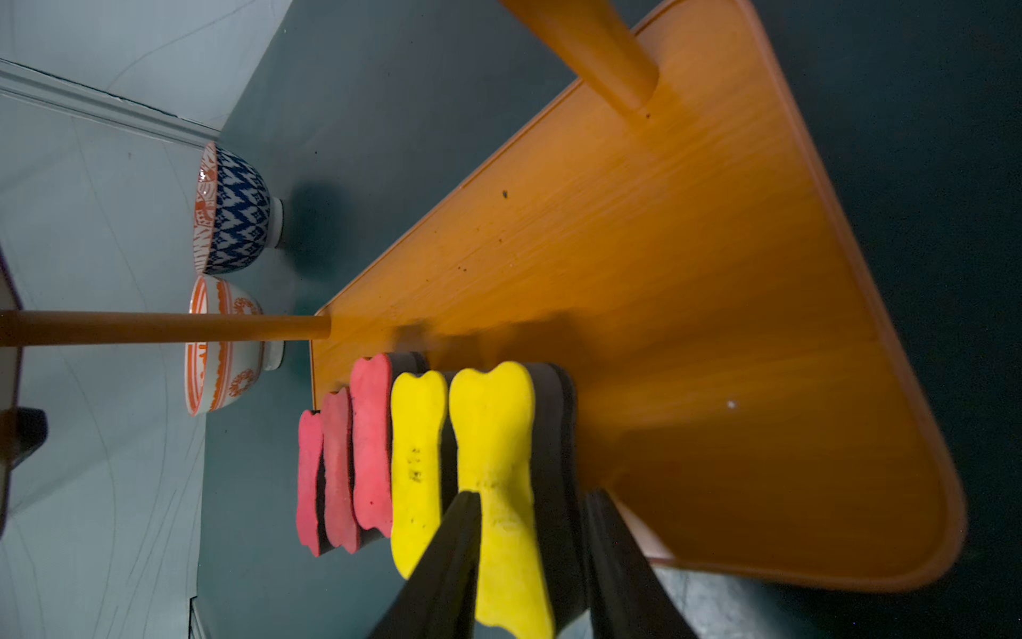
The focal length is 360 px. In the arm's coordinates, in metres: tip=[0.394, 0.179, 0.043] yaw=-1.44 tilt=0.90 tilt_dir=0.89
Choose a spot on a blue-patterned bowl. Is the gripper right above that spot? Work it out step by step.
Blue-patterned bowl: at (239, 218)
Where the gripper would land: (534, 522)
Offset right in the picture ≈ -0.312 m
Offset up in the picture ≈ 0.155 m
Picture right, in the arm's axes = (cos(yaw), sin(yaw)) = (cos(-1.44), sin(-1.44)) = (0.130, -0.991)
Picture up, in the arm's axes = (-sin(yaw), cos(yaw)) = (0.991, 0.130)
Move = offset right × picture right + offset up × picture up = -0.312 × (0.130, -0.991) + 0.155 × (0.991, 0.130) = (0.113, 0.329) m
Goal = tip + move = (0.394, 0.179) + (0.113, 0.329) = (0.507, 0.508) m
Length of the move = √(0.113² + 0.329²) = 0.348 m
Lined up (within 0.02 m)? 0.348 ≥ 0.02, so no
